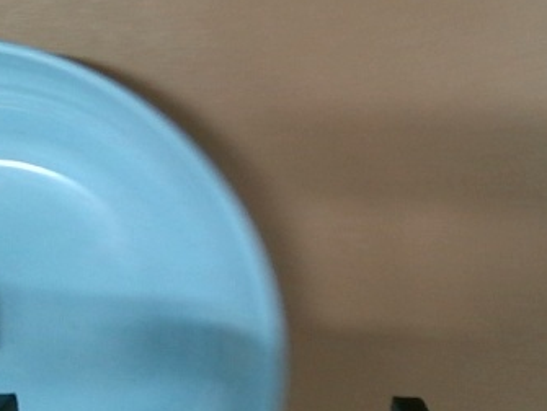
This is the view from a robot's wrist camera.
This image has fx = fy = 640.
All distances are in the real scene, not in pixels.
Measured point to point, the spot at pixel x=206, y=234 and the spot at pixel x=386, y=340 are 8 centimeters apart.
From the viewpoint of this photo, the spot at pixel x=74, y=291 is 22 centimeters away.
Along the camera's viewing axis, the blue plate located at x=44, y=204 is 21 centimeters out.
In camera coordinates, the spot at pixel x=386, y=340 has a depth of 23 centimeters.
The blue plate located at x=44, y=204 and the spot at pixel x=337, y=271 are 10 centimeters apart.
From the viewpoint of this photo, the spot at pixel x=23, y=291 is 22 centimeters away.
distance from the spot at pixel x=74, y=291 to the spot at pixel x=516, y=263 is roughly 15 centimeters
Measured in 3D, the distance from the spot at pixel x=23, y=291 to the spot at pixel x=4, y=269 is 1 centimeter.
